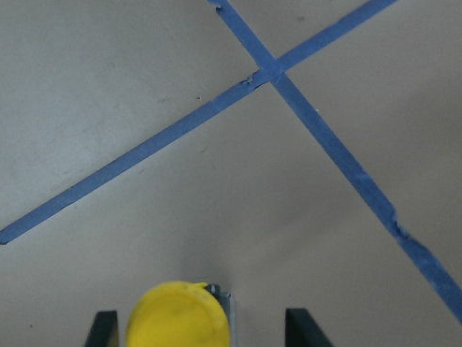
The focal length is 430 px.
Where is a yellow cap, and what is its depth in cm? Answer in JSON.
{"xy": [178, 329], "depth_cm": 15.3}
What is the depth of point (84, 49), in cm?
29.8
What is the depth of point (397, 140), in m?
0.230
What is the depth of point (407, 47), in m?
0.244
